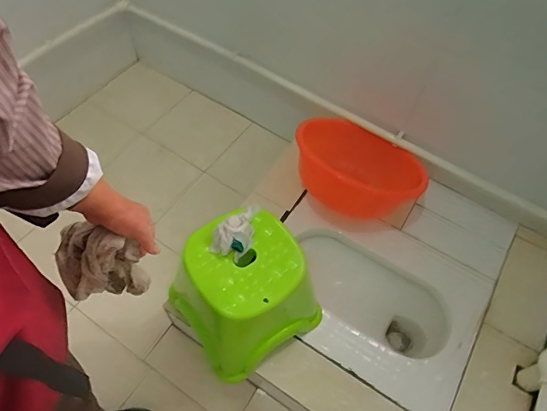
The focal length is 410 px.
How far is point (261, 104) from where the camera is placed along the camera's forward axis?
1.539 m

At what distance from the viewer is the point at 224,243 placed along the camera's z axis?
82.1 centimetres

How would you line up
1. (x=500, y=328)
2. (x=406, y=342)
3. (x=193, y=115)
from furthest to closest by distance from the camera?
(x=193, y=115) > (x=406, y=342) > (x=500, y=328)

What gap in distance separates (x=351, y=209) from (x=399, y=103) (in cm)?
35.9

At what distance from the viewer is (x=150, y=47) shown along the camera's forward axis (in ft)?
5.489

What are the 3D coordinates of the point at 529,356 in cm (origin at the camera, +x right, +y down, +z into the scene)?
(64.7, 38.1, 103.9)

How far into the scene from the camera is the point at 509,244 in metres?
1.236

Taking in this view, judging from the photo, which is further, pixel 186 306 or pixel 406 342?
pixel 406 342

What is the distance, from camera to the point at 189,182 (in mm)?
1499

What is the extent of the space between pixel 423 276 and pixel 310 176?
0.431 m

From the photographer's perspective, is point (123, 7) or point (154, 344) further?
point (123, 7)

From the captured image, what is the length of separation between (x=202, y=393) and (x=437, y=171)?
92.0 centimetres

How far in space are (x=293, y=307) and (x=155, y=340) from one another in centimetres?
45.1

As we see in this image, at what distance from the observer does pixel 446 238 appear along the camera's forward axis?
1299 millimetres

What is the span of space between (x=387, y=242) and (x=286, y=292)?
0.511 metres

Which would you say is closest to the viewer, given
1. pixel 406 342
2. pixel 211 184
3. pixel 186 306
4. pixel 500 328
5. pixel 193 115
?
pixel 186 306

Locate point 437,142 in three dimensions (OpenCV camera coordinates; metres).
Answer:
(0.526, -0.203, 1.319)

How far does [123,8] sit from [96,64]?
0.342 m

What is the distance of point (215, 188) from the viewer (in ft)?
4.801

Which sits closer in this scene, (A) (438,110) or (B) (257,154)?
(A) (438,110)

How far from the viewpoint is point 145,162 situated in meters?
1.584

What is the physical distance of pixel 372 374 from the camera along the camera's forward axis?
0.999m

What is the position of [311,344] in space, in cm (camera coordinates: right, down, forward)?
(9.4, 34.7, 102.7)
